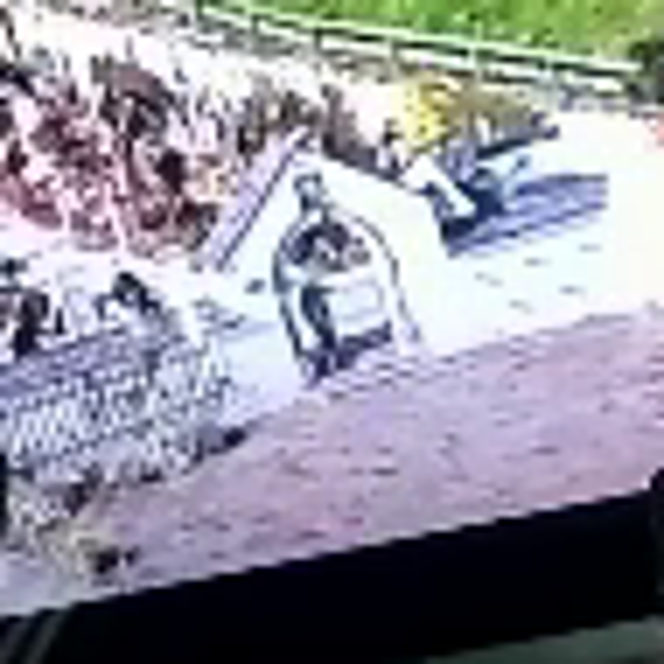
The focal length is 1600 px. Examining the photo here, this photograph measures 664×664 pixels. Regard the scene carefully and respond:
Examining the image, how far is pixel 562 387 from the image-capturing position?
406mm

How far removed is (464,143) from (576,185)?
28 millimetres

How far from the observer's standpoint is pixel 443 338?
0.402m

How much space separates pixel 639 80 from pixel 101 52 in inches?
4.95

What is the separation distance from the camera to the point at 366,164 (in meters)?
0.385

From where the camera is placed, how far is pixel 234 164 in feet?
1.268

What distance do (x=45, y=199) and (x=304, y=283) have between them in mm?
67

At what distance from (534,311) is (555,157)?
0.039m

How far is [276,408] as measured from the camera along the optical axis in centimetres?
41.2

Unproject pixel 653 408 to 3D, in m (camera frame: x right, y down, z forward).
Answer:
(0.079, 0.019, 0.406)

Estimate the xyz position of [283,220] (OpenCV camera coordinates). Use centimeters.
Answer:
(-1.2, -2.7, 39.2)

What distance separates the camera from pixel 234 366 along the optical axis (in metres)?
0.408

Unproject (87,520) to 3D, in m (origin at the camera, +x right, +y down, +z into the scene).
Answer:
(-0.065, 0.051, 0.427)

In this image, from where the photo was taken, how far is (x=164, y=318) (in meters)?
0.403

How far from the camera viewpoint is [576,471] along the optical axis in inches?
16.31

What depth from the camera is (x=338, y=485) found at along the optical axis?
0.419 meters

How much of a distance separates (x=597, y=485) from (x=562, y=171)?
0.085 m

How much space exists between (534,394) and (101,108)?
5.09 inches
